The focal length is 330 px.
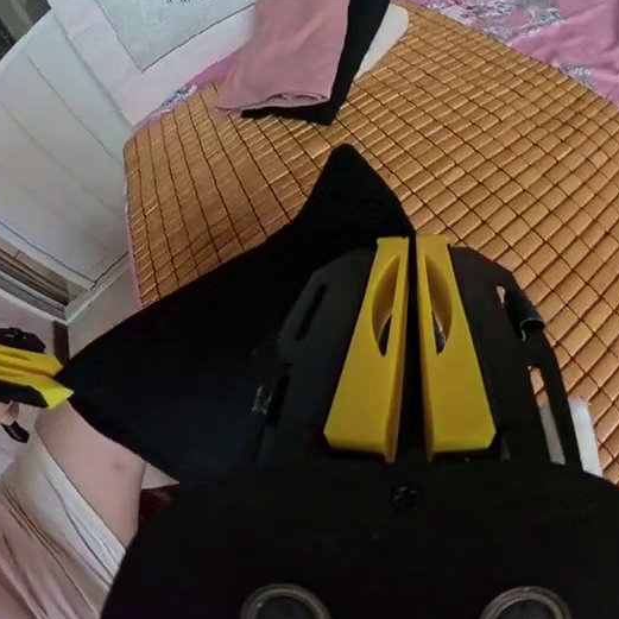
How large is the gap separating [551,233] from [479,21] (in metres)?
0.669

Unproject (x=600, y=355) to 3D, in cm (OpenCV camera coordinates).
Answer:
(35.8, 8.1, 31.5)

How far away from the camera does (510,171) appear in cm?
42.1

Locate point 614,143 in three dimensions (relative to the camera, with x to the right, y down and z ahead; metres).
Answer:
(0.520, -0.273, 0.353)

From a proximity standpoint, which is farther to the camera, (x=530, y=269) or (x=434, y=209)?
(x=434, y=209)

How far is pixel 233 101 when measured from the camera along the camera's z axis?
0.657 metres

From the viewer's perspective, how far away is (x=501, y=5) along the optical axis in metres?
0.553

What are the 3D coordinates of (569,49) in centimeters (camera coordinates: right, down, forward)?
(56.8, -58.8, 43.1)

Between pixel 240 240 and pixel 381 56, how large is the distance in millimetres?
528

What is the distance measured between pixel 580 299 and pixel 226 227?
58.5 cm

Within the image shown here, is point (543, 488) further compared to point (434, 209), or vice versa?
point (434, 209)

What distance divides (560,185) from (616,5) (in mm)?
859

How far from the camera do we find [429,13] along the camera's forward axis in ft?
2.040

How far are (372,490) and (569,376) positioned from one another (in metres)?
0.414

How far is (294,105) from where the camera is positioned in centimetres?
60.2

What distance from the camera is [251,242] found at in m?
0.562

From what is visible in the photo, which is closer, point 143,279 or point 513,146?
point 513,146

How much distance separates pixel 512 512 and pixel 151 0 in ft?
3.695

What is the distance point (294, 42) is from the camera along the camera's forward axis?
574 millimetres

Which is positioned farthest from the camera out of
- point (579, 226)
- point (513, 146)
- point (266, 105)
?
point (266, 105)

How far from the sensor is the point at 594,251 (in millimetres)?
343

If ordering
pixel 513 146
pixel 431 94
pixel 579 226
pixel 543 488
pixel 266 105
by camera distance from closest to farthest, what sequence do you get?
pixel 543 488 < pixel 579 226 < pixel 513 146 < pixel 431 94 < pixel 266 105

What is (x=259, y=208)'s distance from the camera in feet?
1.908
